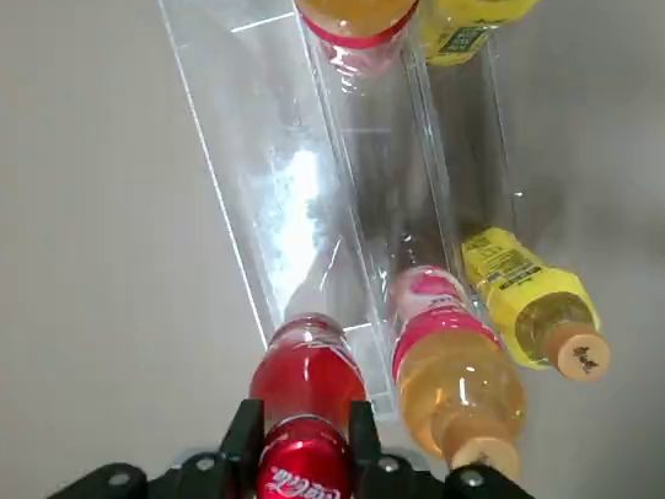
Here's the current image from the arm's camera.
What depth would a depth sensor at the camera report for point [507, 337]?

The range from the camera to point [507, 337] is 31.2 centimetres.

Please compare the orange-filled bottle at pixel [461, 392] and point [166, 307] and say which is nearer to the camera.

Comparing the orange-filled bottle at pixel [461, 392] with point [166, 307], the nearer to the camera is the orange-filled bottle at pixel [461, 392].

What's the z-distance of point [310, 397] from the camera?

From the viewpoint of this photo, point [310, 397] is 16.0 centimetres away.

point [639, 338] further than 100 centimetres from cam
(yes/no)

no

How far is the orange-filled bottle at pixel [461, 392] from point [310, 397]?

The distance separating the orange-filled bottle at pixel [461, 392] and point [310, 397] is roughly 10.0 centimetres.

